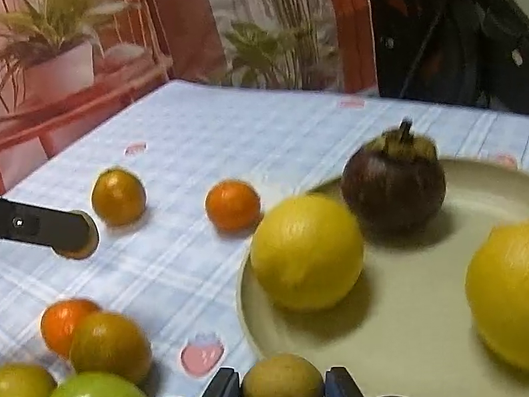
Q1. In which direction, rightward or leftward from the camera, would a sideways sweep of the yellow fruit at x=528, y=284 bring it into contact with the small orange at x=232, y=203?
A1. Leftward.

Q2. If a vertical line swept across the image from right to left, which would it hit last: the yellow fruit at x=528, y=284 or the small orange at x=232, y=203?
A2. The small orange.

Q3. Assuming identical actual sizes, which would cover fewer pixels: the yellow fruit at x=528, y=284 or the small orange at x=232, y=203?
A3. The small orange.

